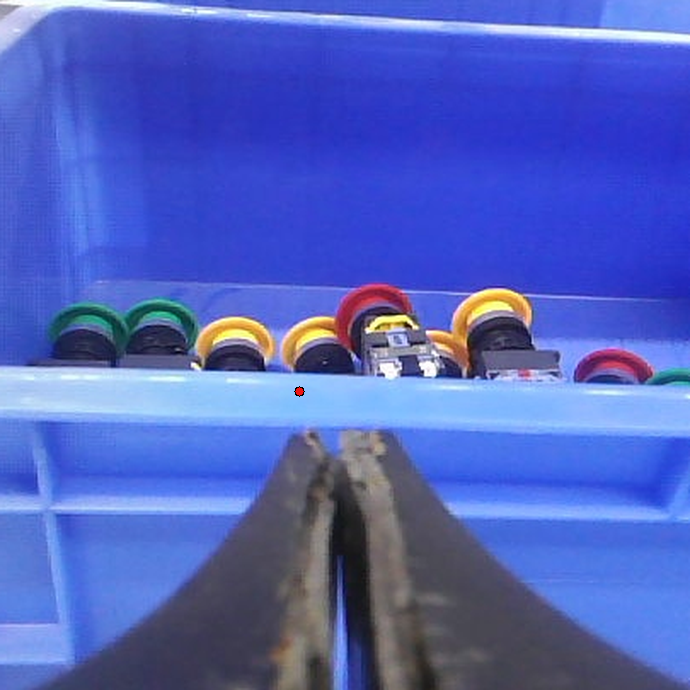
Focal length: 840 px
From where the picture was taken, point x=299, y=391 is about 16.5 cm away.
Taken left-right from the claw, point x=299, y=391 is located 0.6 cm left.
